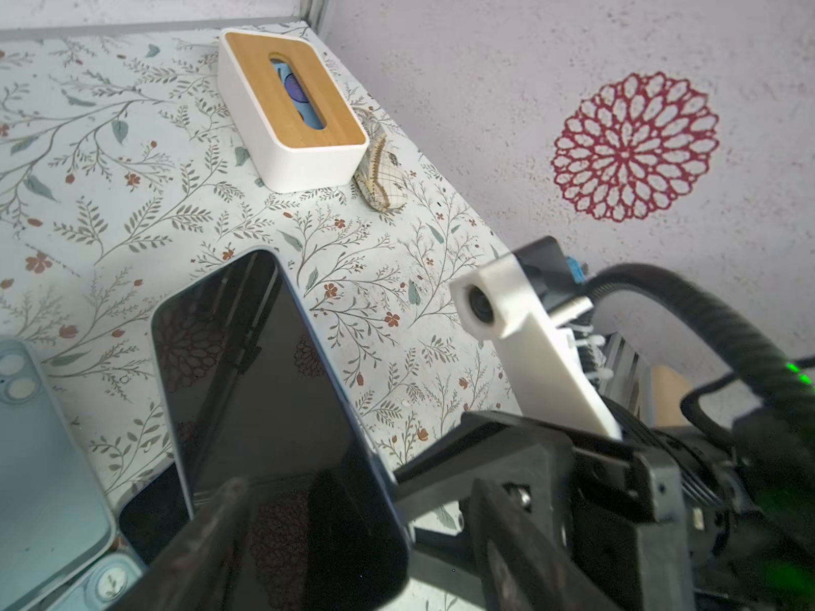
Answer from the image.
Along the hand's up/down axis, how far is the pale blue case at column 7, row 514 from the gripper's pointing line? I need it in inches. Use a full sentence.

On the wrist cam picture, the pale blue case at column 7, row 514 is away from where the fingers aim, vertically, by 4.4 inches down.

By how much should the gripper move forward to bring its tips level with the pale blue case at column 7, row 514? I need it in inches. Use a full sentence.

Along the tool axis, the pale blue case at column 7, row 514 sits beyond the tool tip by 2.8 inches.

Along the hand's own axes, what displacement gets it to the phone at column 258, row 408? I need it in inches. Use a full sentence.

Go 1.8 inches to the left, 0.9 inches down and 2.3 inches forward.

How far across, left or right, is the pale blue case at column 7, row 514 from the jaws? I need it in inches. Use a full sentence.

Relative to the jaws, the side-to-side position of the pale blue case at column 7, row 514 is 8.3 inches to the left.

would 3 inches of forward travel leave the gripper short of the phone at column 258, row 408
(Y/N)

N

